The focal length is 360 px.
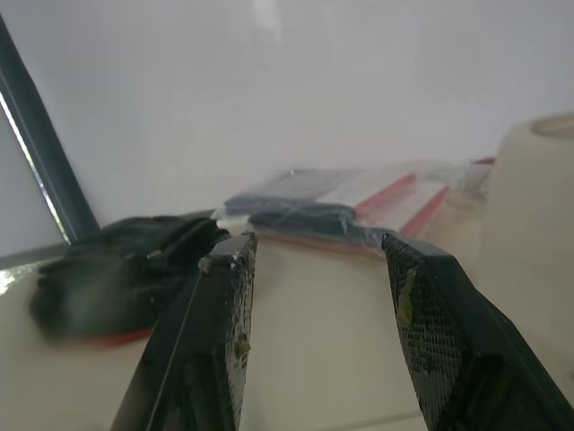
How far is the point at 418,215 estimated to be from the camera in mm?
388

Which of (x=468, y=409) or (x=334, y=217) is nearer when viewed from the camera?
(x=468, y=409)

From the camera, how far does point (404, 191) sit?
1.420 ft

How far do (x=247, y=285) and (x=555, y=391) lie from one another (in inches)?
2.47

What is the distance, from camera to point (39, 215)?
0.748 metres

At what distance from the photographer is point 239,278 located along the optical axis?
2.97 inches

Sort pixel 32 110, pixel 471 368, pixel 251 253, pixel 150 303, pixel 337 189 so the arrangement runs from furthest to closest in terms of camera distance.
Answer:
pixel 32 110
pixel 337 189
pixel 150 303
pixel 251 253
pixel 471 368

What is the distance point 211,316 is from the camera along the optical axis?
6.4 cm

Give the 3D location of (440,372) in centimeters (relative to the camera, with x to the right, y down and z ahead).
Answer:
(3.0, 3.0, 6.8)

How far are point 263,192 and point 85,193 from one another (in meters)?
0.503

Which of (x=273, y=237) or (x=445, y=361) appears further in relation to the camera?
(x=273, y=237)

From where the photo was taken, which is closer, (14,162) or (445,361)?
(445,361)

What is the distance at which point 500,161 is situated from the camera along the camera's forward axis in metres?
0.209

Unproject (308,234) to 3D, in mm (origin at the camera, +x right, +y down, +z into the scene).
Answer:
(28, 22, 438)

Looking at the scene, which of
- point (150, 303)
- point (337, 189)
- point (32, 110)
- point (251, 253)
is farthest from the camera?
point (32, 110)

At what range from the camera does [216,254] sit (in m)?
0.080

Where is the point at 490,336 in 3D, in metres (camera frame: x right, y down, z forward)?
(0.036, 0.021, 0.061)

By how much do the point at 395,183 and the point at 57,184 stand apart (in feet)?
2.233

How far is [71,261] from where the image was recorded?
353mm

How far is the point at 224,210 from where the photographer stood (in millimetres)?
548

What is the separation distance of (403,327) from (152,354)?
0.193 ft

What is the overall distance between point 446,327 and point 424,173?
1.508 ft
